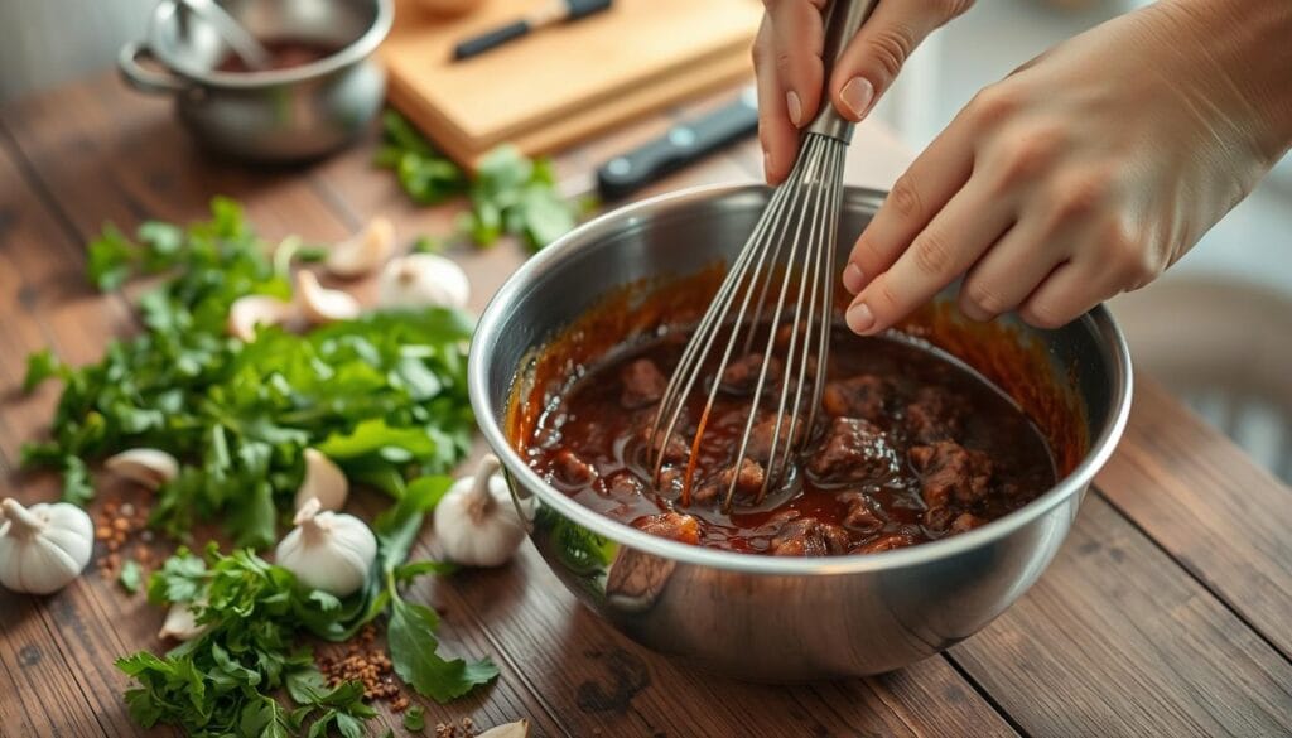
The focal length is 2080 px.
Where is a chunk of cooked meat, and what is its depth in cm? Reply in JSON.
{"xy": [852, 453], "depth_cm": 88.2}
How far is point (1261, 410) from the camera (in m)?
1.28
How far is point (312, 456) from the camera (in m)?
0.94
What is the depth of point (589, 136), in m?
1.20
